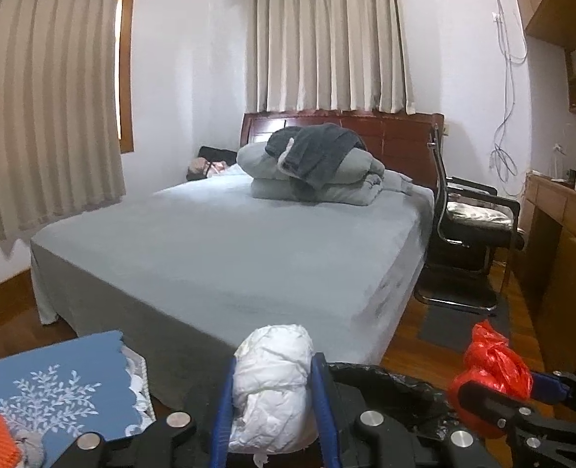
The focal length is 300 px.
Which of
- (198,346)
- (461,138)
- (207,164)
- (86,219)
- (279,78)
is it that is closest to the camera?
(198,346)

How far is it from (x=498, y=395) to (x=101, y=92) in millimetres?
2568

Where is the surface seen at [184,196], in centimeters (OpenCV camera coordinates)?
(-62.2, -23.9, 175.3)

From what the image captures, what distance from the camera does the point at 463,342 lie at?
43.77 inches

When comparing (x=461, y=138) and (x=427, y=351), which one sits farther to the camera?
(x=461, y=138)

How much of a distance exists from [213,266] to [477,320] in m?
1.307

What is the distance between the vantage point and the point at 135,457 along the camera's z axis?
53 millimetres

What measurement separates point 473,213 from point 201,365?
146.2 centimetres

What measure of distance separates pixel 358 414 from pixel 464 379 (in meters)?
0.113

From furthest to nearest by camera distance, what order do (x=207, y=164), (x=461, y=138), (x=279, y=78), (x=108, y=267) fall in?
1. (x=207, y=164)
2. (x=279, y=78)
3. (x=461, y=138)
4. (x=108, y=267)

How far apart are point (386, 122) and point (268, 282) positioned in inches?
75.04

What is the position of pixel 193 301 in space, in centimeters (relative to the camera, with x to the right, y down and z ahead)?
(-21.1, 14.8, 64.1)

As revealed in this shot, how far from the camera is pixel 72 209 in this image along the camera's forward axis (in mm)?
1783

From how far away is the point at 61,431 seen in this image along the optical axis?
23.1 centimetres

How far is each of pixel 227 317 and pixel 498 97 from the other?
238.7 centimetres

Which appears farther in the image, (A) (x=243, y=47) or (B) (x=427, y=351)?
(A) (x=243, y=47)

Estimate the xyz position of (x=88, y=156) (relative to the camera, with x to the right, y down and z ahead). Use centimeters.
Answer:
(-144.3, -63.5, 183.5)

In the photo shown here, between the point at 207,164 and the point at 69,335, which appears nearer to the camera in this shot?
the point at 69,335

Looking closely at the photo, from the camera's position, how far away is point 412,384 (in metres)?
0.308

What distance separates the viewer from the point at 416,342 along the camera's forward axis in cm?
113.5

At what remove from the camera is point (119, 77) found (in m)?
1.986

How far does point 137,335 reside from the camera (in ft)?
2.425

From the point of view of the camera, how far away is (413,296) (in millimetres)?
1503
